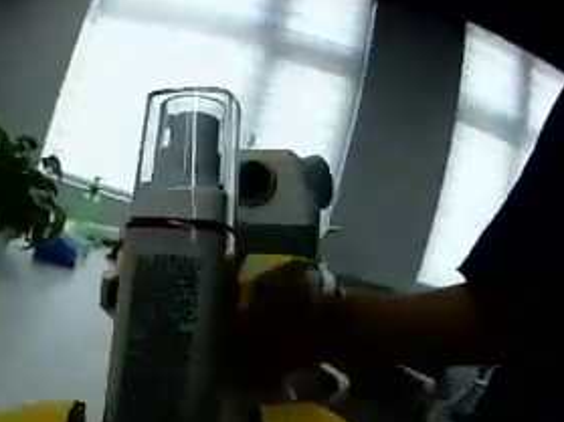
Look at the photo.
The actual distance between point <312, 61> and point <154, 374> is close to 2.6 metres.
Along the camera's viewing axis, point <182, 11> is 2.4 metres out.
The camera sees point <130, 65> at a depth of 2.4 metres.
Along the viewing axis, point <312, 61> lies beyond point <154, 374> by 2.4 metres.
